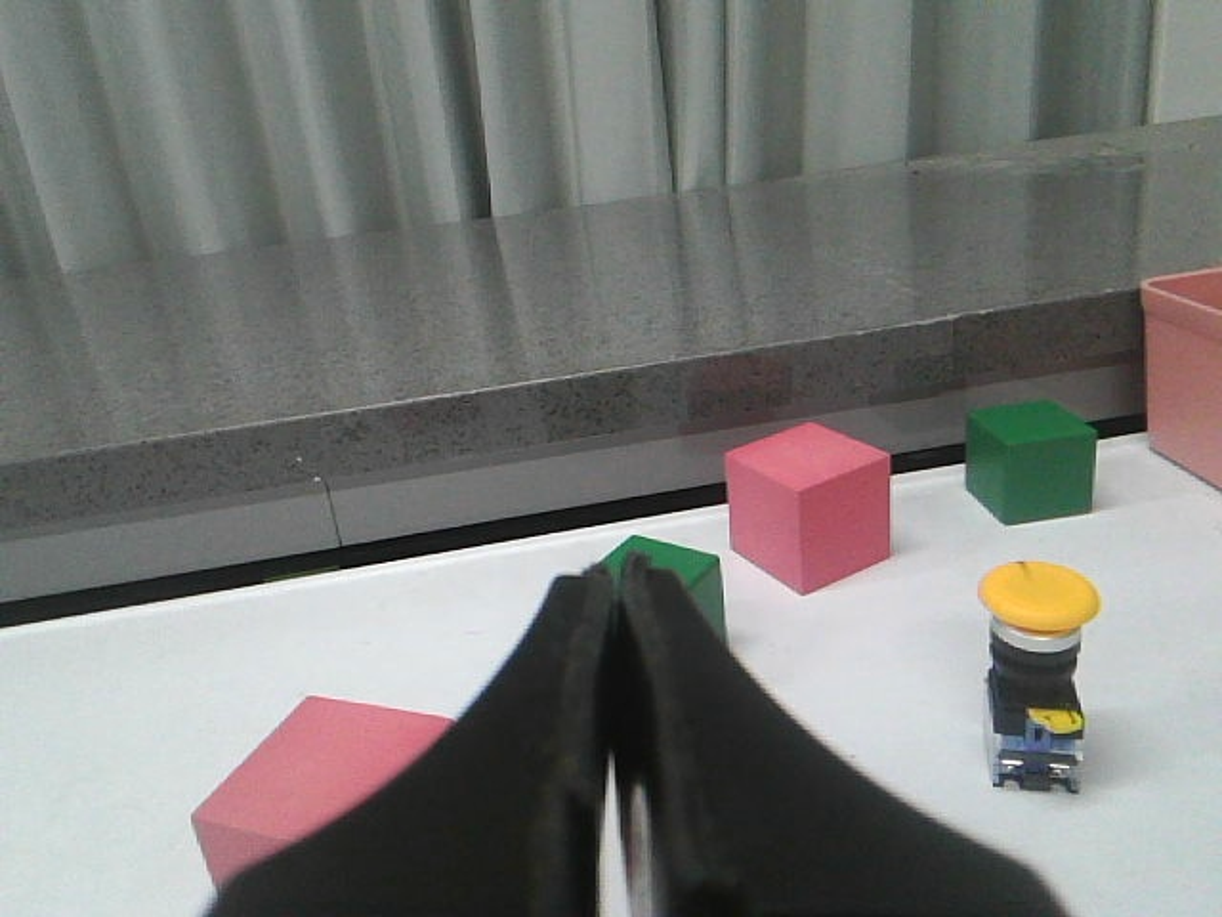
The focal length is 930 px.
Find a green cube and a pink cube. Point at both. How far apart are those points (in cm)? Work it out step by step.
Green cube: at (1028, 449), depth ≈ 49.1 cm
Pink cube: at (808, 488), depth ≈ 44.9 cm
Gap across the image ≈ 12.4 cm
Depth gap = 49.1 − 44.9 = 4.2 cm
Total distance = √(gap across the image² + depth gap²) = √(12.4² + 4.2²) = 13.1 cm
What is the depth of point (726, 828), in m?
0.064
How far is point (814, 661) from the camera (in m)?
0.421
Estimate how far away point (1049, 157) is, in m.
1.021
